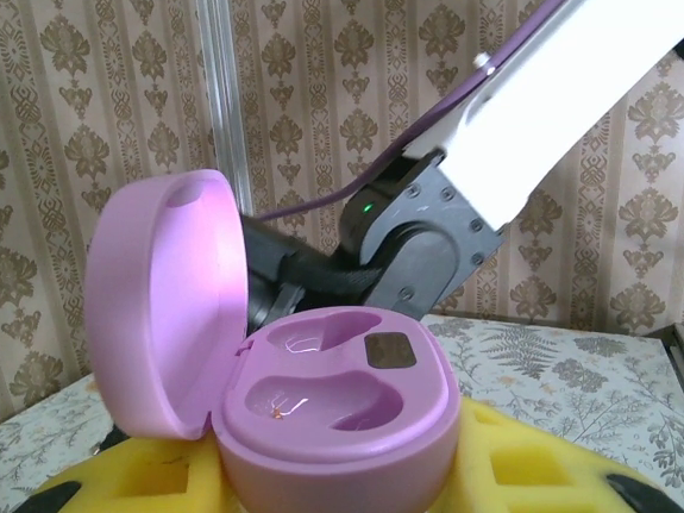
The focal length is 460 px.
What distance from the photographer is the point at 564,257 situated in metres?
0.697

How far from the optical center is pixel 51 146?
1.907 ft

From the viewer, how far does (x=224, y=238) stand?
4.03 inches

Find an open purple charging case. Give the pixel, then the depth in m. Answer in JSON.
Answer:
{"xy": [340, 410], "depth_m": 0.075}

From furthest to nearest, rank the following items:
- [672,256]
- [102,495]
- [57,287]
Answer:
[672,256] → [57,287] → [102,495]

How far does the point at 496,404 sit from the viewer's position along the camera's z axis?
50.7 cm

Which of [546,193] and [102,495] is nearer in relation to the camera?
[102,495]

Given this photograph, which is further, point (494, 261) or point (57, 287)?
point (494, 261)

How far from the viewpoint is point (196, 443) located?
72 millimetres

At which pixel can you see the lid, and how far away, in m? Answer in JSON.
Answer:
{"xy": [170, 302], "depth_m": 0.081}

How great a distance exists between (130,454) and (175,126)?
2.575 feet

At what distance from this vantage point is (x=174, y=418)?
62 millimetres

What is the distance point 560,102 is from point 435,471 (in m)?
0.217

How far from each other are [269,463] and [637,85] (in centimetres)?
71.6

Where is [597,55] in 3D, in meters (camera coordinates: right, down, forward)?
(0.125, -0.098, 0.227)

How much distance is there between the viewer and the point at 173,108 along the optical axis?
0.764 m

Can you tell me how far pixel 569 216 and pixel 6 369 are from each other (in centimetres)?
77.2

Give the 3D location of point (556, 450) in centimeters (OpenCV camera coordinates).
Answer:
(3.2, 2.9, 6.8)

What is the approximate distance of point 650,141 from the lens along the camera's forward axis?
61.5cm
